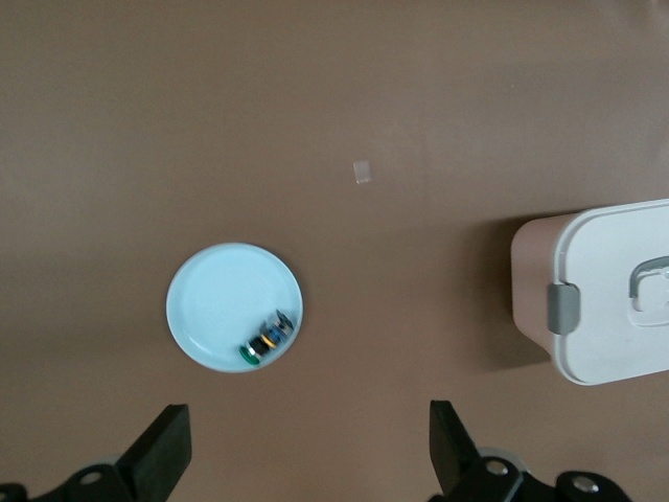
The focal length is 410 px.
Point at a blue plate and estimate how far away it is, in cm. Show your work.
Location: (225, 303)
Endpoints: (166, 307), (302, 307)
Size in pixels = 302 - 166 = 136 px
Physical size ~ 18.8 cm
Distance from the camera = focal length * physical size / size in pixels = 410 * 18.8 / 136 = 56.7 cm
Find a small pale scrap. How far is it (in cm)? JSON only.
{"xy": [361, 170], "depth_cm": 58.8}
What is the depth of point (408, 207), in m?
0.609
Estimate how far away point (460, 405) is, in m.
0.679
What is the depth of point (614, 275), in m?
0.507
